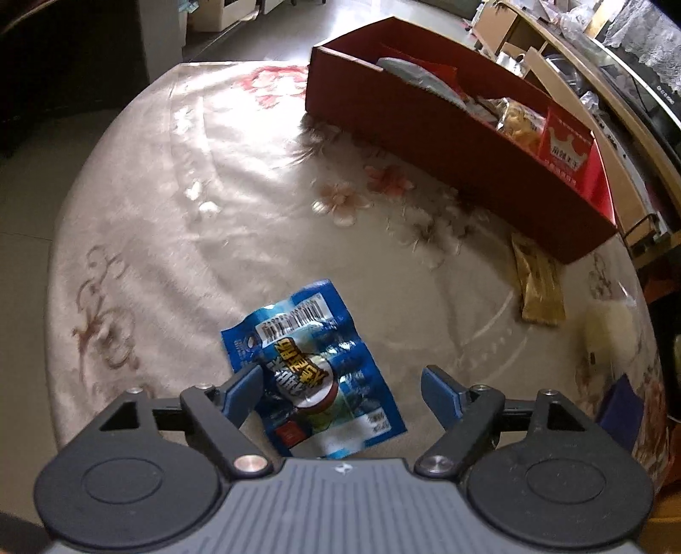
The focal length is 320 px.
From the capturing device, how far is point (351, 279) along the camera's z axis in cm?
19.2

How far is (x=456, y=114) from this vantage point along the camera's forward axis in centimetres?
18.3

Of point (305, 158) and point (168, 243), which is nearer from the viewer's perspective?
point (168, 243)

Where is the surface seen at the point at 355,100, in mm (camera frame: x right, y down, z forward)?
(10, -150, 211)

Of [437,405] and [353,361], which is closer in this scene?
[437,405]

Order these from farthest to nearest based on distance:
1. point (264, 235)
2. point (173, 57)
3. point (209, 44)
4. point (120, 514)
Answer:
point (209, 44) → point (173, 57) → point (264, 235) → point (120, 514)

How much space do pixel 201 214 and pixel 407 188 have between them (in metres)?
0.150

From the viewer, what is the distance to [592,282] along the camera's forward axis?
242 mm

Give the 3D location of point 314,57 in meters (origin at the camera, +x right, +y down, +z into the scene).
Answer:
(-0.022, -0.180, 0.189)

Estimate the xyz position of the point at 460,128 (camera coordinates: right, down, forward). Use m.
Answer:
(0.083, -0.118, 0.191)

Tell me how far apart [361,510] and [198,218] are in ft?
0.629

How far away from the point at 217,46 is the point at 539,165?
2.526 ft

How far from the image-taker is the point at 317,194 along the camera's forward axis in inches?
8.29

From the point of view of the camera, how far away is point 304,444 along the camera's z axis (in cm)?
13.0

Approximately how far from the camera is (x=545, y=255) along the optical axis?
0.752 ft

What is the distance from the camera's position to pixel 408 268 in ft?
0.666

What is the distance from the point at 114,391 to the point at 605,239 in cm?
36.1

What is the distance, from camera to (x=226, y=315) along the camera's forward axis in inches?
6.65

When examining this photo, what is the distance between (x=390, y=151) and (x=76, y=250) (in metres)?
0.253

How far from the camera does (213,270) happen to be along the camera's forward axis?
0.177m

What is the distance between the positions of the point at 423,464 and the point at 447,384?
0.184ft

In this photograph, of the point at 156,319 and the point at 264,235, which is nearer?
the point at 156,319

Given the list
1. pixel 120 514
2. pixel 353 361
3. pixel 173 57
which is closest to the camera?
pixel 120 514
